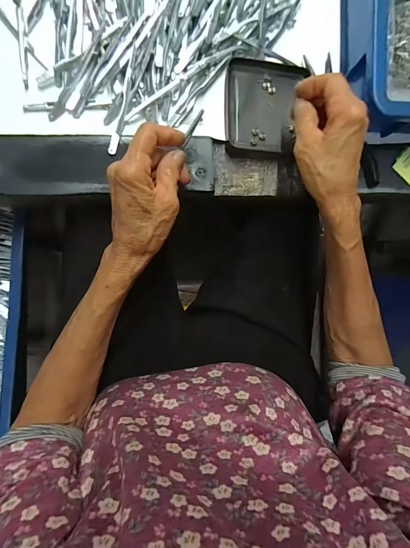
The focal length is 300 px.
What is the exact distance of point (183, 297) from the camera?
1.770 ft

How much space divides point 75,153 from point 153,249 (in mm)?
126

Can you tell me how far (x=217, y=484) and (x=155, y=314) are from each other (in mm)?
225

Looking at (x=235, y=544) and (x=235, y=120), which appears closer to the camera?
(x=235, y=544)

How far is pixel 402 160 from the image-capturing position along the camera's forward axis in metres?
0.368

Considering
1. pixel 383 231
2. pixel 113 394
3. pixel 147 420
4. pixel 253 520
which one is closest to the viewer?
pixel 253 520

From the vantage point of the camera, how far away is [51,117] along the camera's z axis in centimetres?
28.9

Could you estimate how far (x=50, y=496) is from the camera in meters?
0.224

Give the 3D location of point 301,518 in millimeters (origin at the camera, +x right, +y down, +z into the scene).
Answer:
(65, 165, 206)

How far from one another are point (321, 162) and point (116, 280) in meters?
0.203

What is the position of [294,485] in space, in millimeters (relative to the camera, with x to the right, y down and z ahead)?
(70, 166, 239)

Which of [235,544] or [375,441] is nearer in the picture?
[235,544]

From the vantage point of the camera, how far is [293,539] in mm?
190

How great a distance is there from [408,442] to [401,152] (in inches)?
12.51

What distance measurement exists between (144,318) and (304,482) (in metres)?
0.253

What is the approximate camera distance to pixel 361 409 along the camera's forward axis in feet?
0.938

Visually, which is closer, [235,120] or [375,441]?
[375,441]

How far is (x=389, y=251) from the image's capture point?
1035 mm

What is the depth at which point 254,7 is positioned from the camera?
12.69 inches

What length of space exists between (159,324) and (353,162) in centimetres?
29.9

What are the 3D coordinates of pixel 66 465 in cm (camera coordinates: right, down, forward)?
(-11.5, 15.9, 25.2)

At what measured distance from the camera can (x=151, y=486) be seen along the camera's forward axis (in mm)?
206

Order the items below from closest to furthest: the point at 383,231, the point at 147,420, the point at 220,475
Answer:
the point at 220,475, the point at 147,420, the point at 383,231
